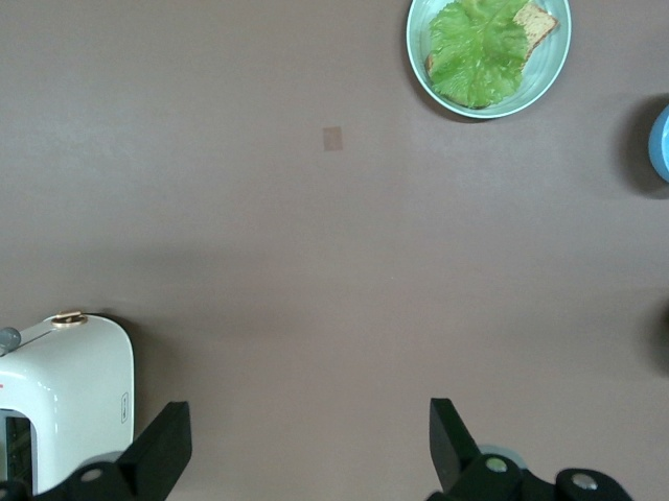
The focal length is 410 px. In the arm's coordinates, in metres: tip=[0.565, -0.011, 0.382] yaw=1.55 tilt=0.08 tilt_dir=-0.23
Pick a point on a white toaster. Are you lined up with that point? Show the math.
White toaster: pixel (66, 367)
Spot straight below the gripper: (334, 254)
Error right in the picture ≈ -0.297 m
Error up in the picture ≈ -0.102 m
Picture right, in the arm's axes = (cos(yaw), sin(yaw)) = (cos(1.55), sin(1.55)) = (0.021, 1.000)
Picture up, in the arm's axes = (-sin(yaw), cos(yaw)) = (-1.000, 0.021)
Move = error right · picture right + error up · picture up = -0.297 · (0.021, 1.000) + (-0.102) · (-1.000, 0.021) = (0.096, -0.299) m
New position = tip + move = (0.565, -0.011) + (0.096, -0.299) = (0.661, -0.310) m
Distance to move = √(0.096² + (-0.299)²) = 0.314 m
Lined up (within 0.02 m)? 0.314 ≥ 0.02, so no
